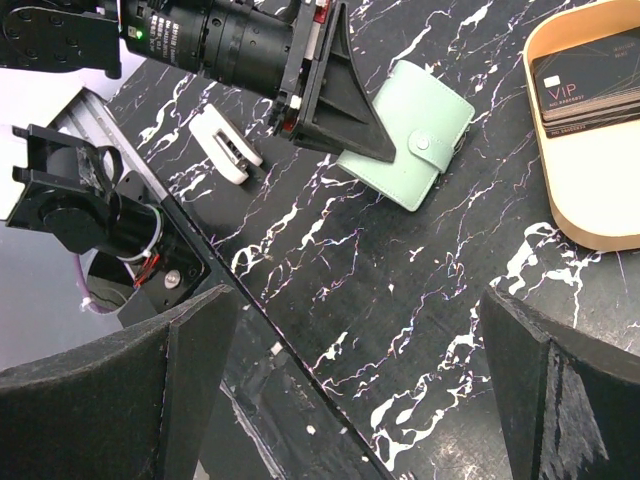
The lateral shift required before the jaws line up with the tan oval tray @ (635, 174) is 7.8 in right.
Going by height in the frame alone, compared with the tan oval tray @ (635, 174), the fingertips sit lower.
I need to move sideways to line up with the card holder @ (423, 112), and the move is 1.9 in right.
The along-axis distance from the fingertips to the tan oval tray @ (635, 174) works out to 6.2 in.
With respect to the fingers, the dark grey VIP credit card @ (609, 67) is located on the right.
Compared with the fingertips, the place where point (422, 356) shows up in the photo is lower.
